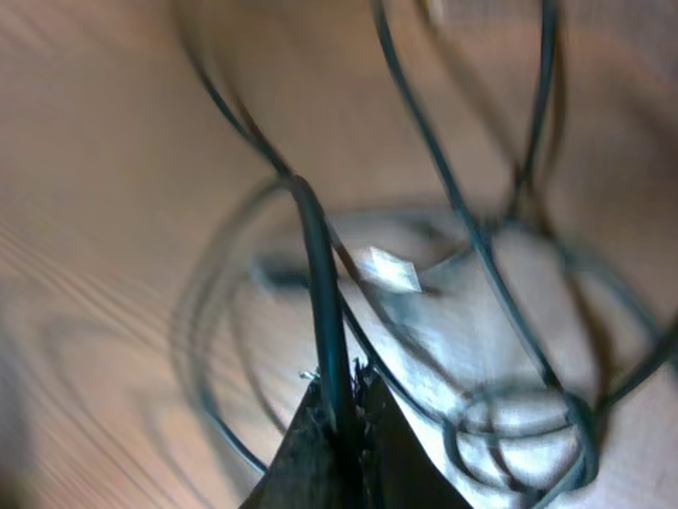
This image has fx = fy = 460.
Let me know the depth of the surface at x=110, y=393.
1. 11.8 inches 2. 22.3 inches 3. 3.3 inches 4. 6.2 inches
1. 11.8 inches
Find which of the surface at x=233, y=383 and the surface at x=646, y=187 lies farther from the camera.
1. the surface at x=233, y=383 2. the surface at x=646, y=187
1. the surface at x=233, y=383
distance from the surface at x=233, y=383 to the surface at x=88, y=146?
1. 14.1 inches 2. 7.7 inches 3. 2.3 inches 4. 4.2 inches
2. 7.7 inches
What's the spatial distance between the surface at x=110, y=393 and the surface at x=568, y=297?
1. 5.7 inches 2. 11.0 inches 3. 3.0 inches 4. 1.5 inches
2. 11.0 inches
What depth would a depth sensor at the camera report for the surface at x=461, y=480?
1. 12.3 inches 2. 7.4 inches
2. 7.4 inches
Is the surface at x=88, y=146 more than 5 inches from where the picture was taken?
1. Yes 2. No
1. Yes
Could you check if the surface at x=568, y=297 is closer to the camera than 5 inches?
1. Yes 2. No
2. No
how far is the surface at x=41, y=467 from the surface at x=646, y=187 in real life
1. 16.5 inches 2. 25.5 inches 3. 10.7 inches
1. 16.5 inches
